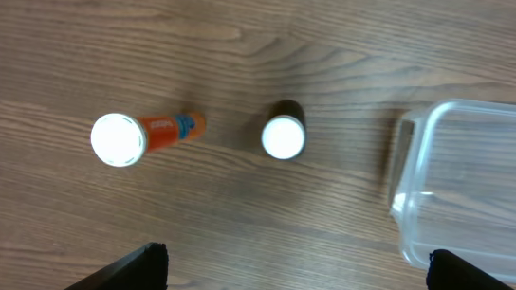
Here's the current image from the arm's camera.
<question>If the image were rotated 180 degrees, which side would the orange tube at 135,135 be on, left or right?
A: right
B: left</question>
<answer>A</answer>
<question>Which direction, left or right, would the dark bottle at 283,135 need to go to end up on the other side of the orange tube at 135,135 as seen by the camera?
A: left
B: right</question>
<answer>A</answer>
